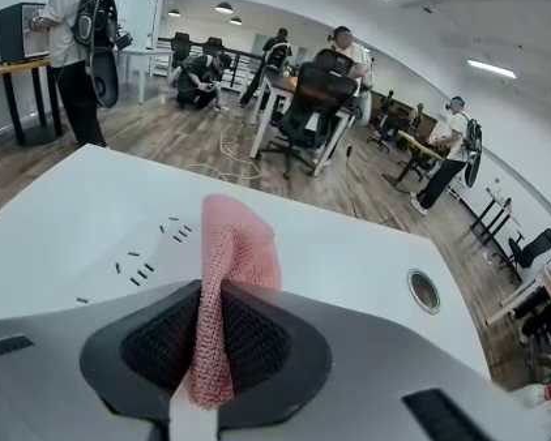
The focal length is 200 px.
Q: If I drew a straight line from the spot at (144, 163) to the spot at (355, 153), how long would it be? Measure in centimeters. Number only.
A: 384.0
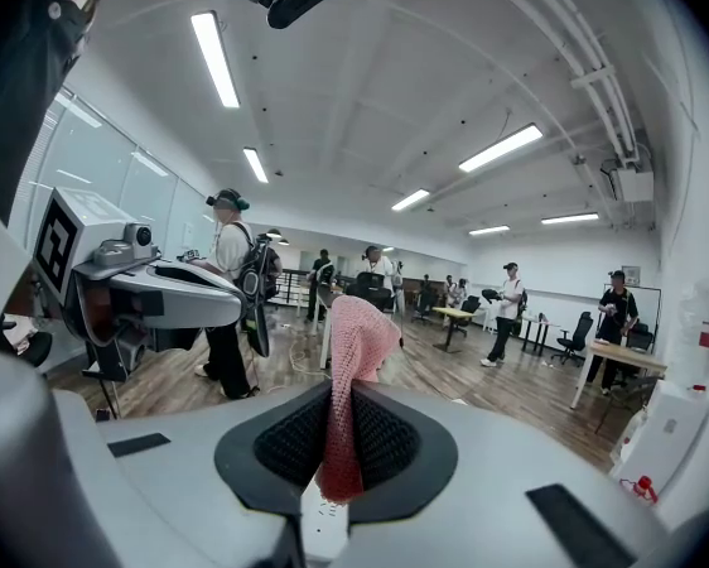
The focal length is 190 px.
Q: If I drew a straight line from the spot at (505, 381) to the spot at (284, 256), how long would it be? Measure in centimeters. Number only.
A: 563.6
